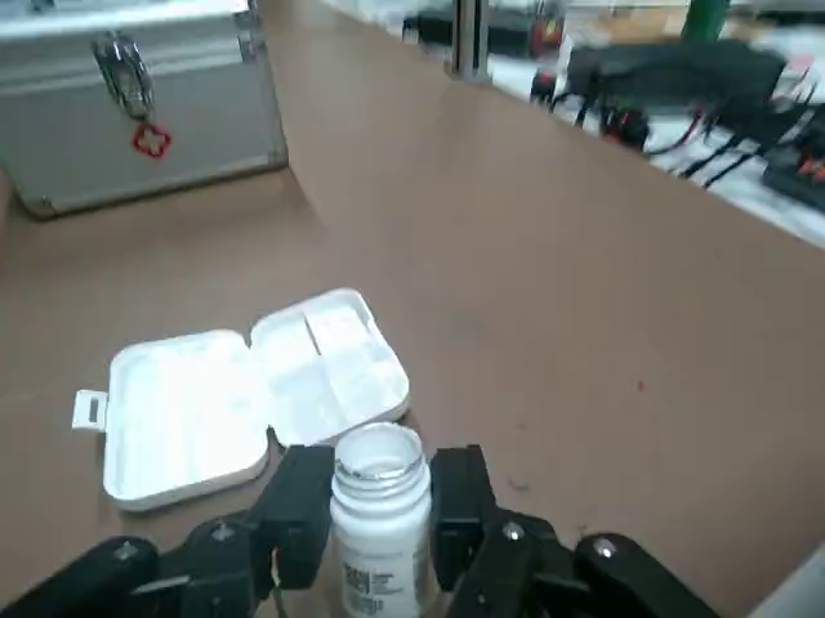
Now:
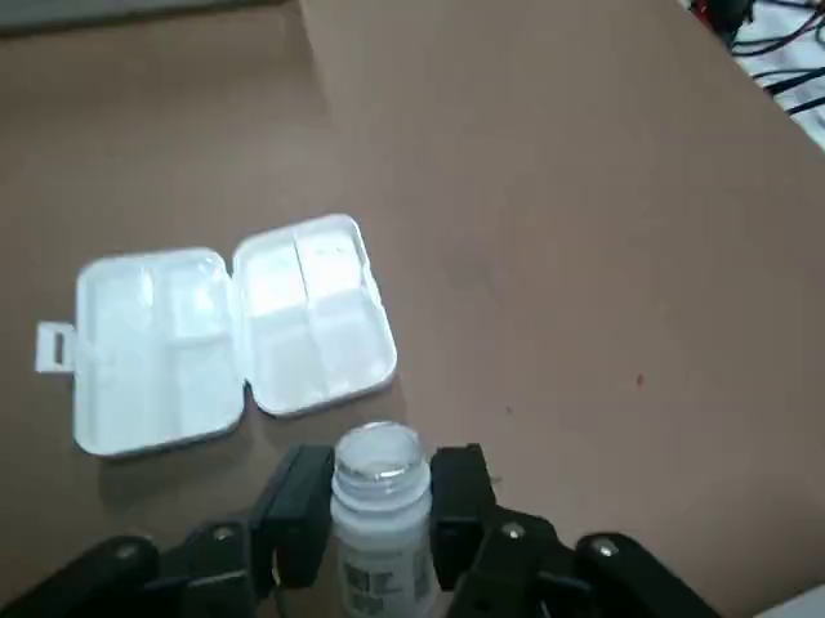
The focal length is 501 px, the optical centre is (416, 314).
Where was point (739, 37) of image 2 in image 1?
[647, 148]
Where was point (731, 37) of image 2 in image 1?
[641, 148]
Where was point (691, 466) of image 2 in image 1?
[710, 453]
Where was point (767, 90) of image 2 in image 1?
[682, 175]
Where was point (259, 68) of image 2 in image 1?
[264, 211]
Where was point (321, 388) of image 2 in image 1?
[338, 422]
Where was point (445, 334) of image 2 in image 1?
[449, 375]
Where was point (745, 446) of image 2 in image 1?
[756, 428]
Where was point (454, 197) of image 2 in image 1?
[440, 275]
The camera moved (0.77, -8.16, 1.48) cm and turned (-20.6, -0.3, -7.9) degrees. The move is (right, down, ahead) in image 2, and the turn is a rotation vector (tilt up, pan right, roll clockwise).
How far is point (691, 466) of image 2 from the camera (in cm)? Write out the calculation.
Match in image 1: (710, 453)
Lens distortion: small
With the camera's turn undone = (710, 453) rotated by (20.6, 0.3, 7.9) degrees = (691, 307)
Shift in y = 307 − 466 = -159 px
Pixels from centre = 307 − 314 = -7 px
Depth = (focal length × move down − pixels from centre × move ahead) ÷ shift = (501 × (-8.16) − (-7) × 1.48) ÷ (-159) = (-4088.16 − (-10.36)) ÷ (-159) = -4077.8 ÷ (-159) = 25.6 cm
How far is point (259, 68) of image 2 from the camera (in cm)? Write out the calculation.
Match in image 1: (264, 211)
Lens distortion: small
With the camera's turn undone = (264, 211) rotated by (20.6, 0.3, 7.9) degrees = (274, -26)
Shift in y = -26 − 68 = -94 px
Pixels from centre = -26 − 314 = -340 px
Depth = (focal length × move down − pixels from centre × move ahead) ÷ shift = (501 × (-8.16) − (-340) × 1.48) ÷ (-94) = (-4088.16 − (-503.2)) ÷ (-94) = -3584.96 ÷ (-94) = 38.1 cm
